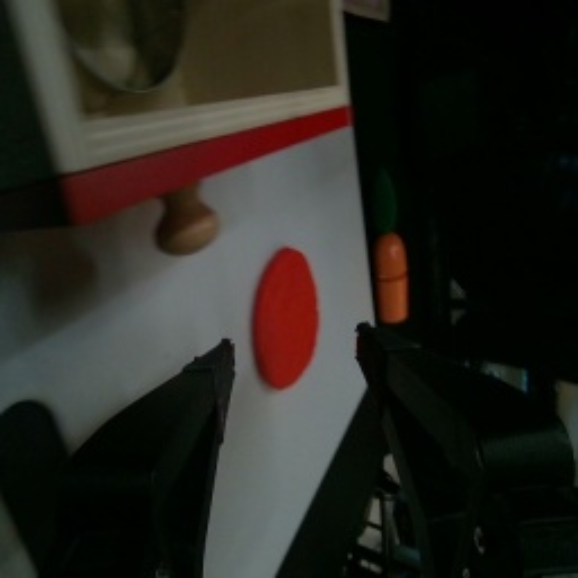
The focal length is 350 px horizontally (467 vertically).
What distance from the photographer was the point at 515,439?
72 mm

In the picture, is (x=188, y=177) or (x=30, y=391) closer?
(x=188, y=177)

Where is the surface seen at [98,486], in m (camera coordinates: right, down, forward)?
(-0.038, 0.029, 0.069)

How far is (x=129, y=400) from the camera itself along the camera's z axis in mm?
190

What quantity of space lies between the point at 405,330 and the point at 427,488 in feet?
1.63

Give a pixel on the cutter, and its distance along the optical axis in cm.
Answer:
(127, 34), 18.3 cm

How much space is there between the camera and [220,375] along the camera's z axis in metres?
0.12

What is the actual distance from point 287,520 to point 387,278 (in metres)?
0.25

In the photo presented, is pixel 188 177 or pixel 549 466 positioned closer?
pixel 549 466

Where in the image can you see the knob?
(186, 222)

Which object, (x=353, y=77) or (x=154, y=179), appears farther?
(x=353, y=77)

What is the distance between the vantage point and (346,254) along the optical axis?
0.39 metres

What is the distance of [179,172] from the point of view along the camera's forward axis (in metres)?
0.09

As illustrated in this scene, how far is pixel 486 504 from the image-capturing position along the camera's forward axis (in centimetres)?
7.1

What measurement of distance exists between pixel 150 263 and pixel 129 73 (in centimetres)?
7.6

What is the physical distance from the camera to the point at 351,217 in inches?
15.78

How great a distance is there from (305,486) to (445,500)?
25.0cm

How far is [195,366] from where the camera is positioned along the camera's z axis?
0.383ft

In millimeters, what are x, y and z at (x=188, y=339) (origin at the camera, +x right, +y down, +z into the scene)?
(-63, 24, 220)
